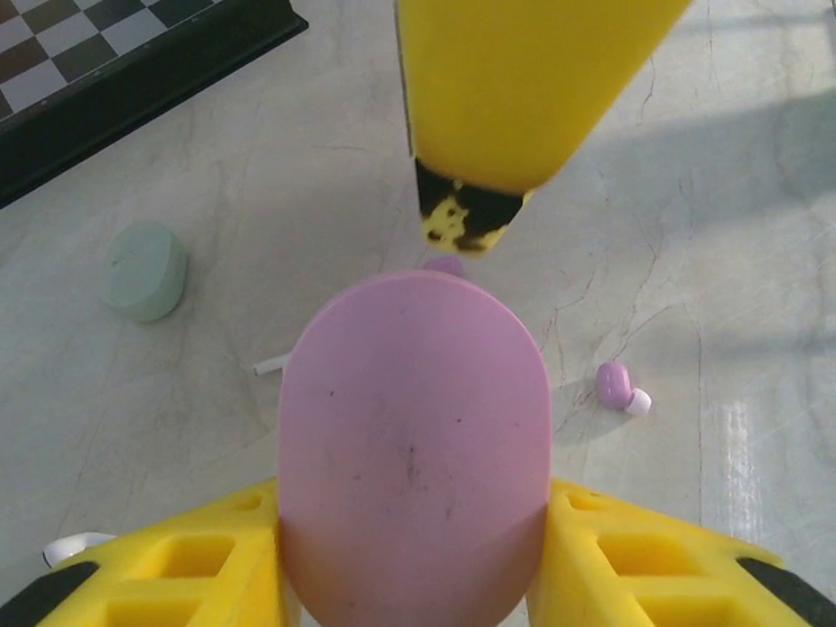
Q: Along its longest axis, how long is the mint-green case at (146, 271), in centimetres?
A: It's 6.0 centimetres long.
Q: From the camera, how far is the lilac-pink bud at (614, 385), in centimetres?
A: 23.2 centimetres.
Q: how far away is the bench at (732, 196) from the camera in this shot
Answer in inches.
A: The bench at (732, 196) sits about 11.2 inches away.
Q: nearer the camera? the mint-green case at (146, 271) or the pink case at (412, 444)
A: The nearer one is the pink case.
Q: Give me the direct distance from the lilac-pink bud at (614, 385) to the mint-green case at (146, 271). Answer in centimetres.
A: They're about 25.1 centimetres apart.
